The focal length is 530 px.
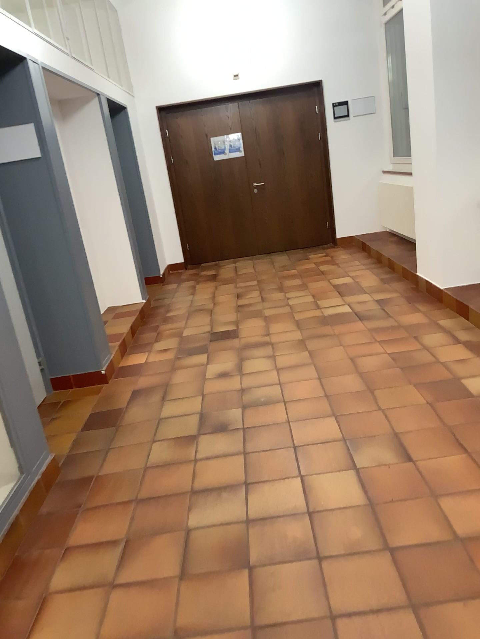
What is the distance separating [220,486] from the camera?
2.38m

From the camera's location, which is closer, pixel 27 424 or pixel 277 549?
pixel 277 549

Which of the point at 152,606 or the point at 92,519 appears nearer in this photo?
the point at 152,606

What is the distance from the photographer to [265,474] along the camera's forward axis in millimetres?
2422

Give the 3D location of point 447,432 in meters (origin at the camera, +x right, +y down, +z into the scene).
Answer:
(0.99, 0.57, 2.52)

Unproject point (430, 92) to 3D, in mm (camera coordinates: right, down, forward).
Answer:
(1465, -1689, 4070)

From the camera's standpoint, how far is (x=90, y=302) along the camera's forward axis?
12.4 ft

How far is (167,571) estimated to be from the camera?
192 centimetres

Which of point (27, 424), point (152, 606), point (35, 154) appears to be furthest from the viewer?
point (35, 154)

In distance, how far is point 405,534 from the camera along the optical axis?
6.32ft

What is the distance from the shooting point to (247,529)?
81.8 inches

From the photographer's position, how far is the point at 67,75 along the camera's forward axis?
154 inches

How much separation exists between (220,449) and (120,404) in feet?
3.18

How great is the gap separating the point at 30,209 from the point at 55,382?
1217 millimetres

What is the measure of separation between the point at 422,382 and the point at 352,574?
1520 mm

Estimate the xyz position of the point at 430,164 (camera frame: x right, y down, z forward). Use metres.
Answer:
(1.51, -1.17, 4.20)

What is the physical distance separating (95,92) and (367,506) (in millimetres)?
4100

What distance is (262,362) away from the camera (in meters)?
3.71

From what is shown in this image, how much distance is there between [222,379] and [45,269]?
4.65ft

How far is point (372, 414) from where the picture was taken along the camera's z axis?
279 centimetres

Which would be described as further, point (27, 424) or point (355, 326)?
point (355, 326)

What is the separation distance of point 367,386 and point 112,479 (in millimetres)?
1512

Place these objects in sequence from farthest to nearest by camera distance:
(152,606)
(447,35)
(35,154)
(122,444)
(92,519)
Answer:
1. (447,35)
2. (35,154)
3. (122,444)
4. (92,519)
5. (152,606)
